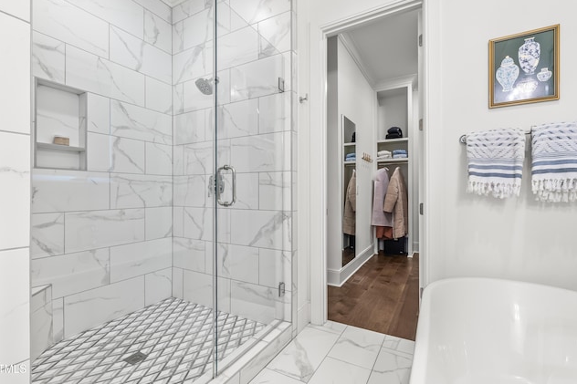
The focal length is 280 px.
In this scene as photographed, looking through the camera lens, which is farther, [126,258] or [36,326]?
[126,258]

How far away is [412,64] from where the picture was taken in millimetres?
3899

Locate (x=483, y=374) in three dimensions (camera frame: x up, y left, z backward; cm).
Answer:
(-81, -87, -124)

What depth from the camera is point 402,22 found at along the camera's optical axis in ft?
9.64

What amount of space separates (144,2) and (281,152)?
1750mm

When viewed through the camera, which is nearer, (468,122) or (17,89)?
(17,89)

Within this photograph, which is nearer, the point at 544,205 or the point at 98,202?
the point at 544,205

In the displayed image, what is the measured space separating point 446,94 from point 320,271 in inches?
57.2

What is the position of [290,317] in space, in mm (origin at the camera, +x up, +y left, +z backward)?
(-887, -16, -1950)

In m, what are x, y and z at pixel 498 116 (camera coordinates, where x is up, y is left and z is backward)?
(0.42, -1.16, -1.54)

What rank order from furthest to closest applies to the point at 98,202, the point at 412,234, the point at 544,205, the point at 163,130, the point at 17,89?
the point at 412,234 > the point at 163,130 > the point at 98,202 > the point at 544,205 > the point at 17,89

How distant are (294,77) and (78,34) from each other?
151cm

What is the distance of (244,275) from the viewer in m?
1.92

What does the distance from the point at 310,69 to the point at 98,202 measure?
1.86 metres

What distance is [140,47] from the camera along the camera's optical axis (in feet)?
7.46

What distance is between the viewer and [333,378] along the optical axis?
1.50 metres

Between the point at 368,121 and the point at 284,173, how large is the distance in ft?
8.71

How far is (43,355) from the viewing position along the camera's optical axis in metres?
1.60

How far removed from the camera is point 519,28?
4.89ft

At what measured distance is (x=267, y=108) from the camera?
6.55ft

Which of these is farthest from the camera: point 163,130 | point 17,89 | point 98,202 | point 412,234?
point 412,234

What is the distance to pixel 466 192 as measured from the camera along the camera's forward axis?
1.62 m

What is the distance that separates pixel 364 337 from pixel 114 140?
7.65 feet
